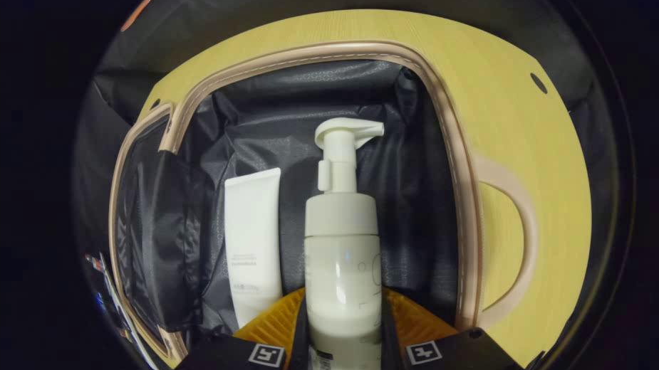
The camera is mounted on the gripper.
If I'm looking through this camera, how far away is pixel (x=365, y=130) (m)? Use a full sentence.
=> From where the picture was taken, pixel (x=365, y=130) is about 0.141 m away.
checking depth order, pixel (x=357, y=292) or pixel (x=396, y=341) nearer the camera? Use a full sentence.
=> In the comparison between pixel (x=357, y=292) and pixel (x=396, y=341), the closer to the camera is pixel (x=396, y=341).
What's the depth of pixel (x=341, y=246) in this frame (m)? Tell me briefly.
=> Judging by eye, pixel (x=341, y=246) is 0.105 m from the camera.
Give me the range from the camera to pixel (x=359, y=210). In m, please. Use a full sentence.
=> In this image, the depth of pixel (x=359, y=210) is roughly 0.113 m.
